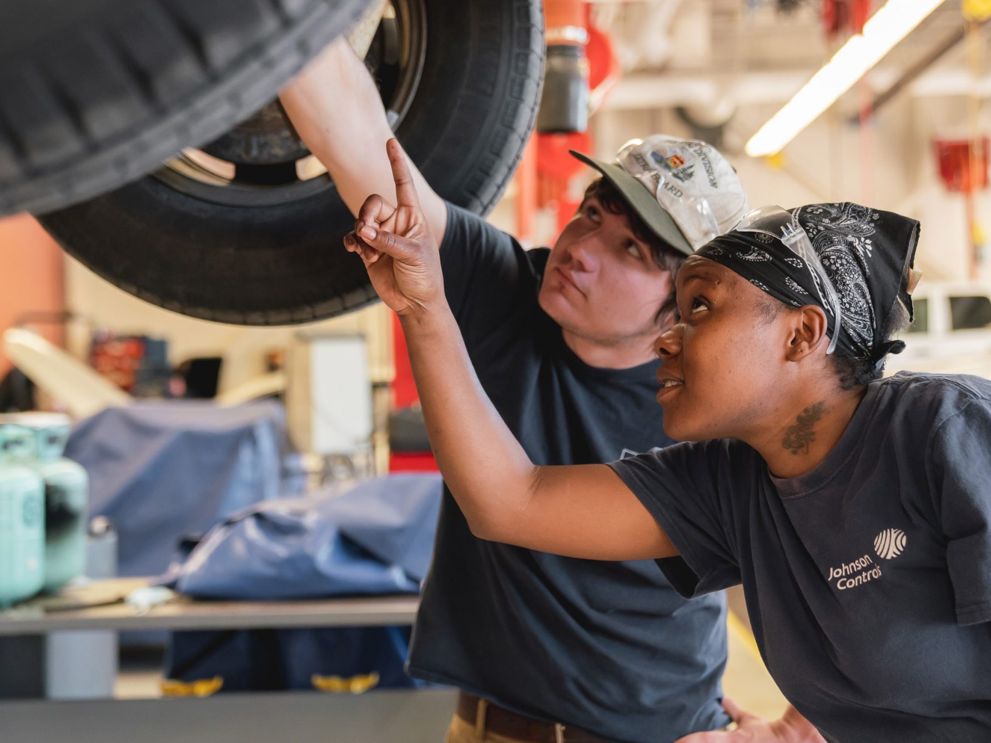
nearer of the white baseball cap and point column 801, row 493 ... point column 801, row 493
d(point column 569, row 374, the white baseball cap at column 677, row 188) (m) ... 0.3
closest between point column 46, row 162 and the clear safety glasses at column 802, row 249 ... point column 46, row 162
